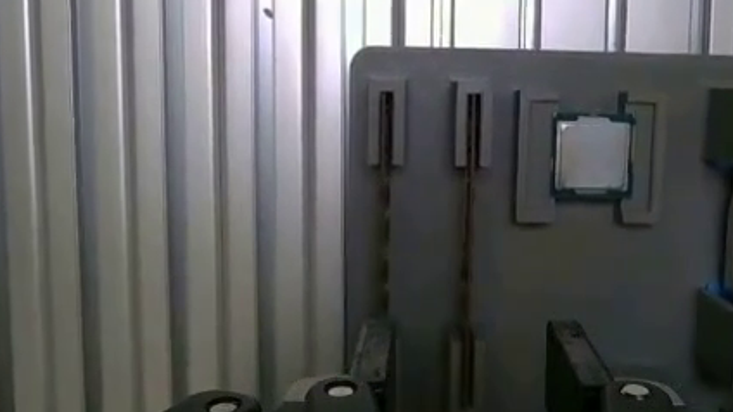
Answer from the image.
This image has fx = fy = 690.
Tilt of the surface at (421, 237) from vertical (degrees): 89
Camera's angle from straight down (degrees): 10
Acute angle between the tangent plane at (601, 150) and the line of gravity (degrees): 88
